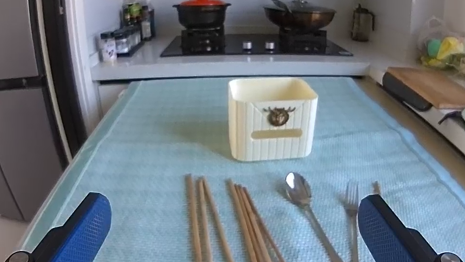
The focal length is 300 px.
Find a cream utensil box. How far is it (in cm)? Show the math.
Pixel: (271, 113)
Opposite edges: (228, 120), (315, 118)
Size in the image = sqrt((315 - 228)^2 + (120 - 118)^2) = 87 px
Actual size: about 16.0 cm
Distance from the camera = focal length * actual size / size in the image = 300 * 16.0 / 87 = 55.2 cm
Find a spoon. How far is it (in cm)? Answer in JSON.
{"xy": [297, 187], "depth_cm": 45.9}
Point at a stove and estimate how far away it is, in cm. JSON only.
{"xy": [193, 41], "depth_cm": 118.7}
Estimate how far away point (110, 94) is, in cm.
102.3
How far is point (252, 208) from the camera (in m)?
0.439
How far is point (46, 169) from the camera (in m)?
1.069
